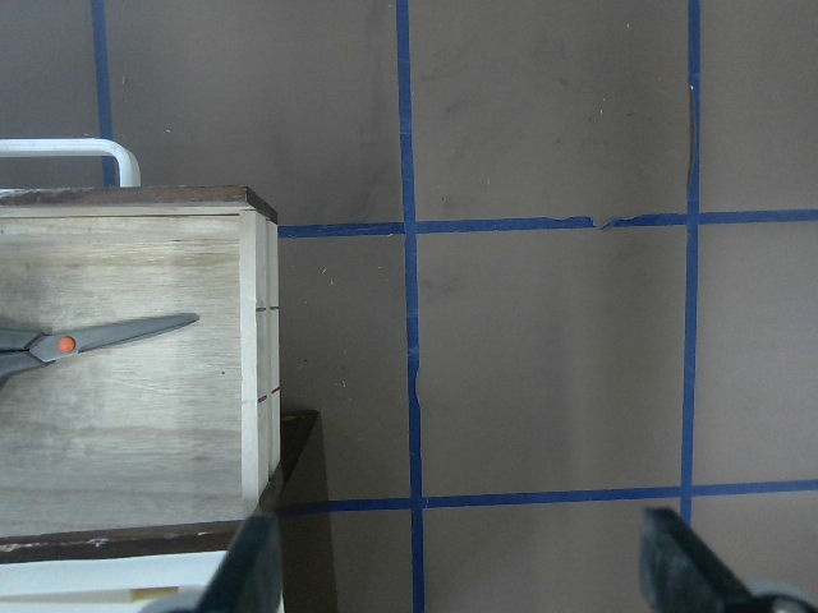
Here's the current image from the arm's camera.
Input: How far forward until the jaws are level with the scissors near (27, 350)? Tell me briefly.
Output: The scissors near (27, 350) is 21.1cm ahead.
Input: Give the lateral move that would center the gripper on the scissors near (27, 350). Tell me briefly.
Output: 25.5cm to the left, roughly.
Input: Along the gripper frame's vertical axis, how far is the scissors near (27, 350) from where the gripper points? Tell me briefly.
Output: Approximately 0.9cm up.
